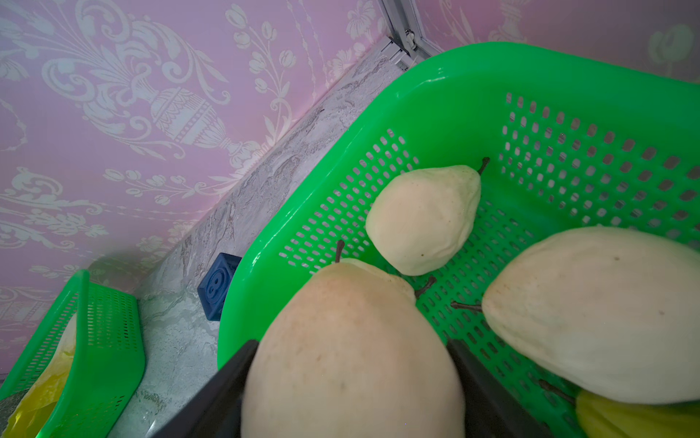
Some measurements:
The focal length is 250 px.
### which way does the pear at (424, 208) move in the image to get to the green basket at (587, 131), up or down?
up

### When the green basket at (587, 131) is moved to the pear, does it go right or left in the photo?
left

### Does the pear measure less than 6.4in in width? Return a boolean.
true

